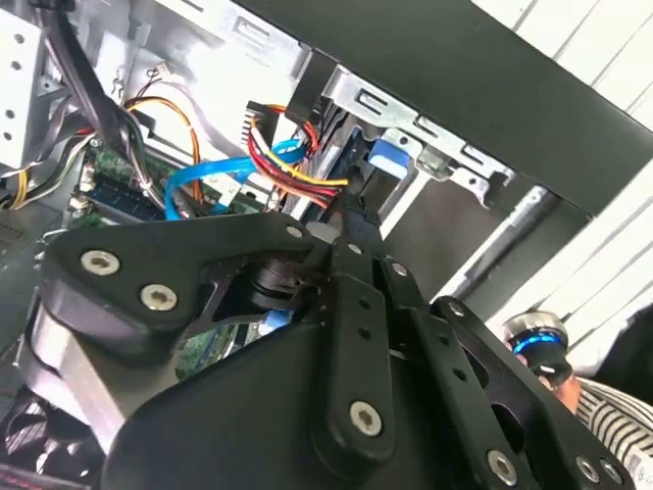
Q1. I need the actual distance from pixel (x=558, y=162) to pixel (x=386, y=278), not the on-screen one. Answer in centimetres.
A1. 8.5cm.

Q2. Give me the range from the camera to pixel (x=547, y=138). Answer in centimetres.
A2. 14.6cm.

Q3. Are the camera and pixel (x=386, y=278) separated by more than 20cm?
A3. No.

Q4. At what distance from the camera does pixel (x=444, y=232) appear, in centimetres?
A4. 25.1cm.

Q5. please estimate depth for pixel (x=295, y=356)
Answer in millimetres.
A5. 77mm.

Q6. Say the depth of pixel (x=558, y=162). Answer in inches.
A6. 5.9in.

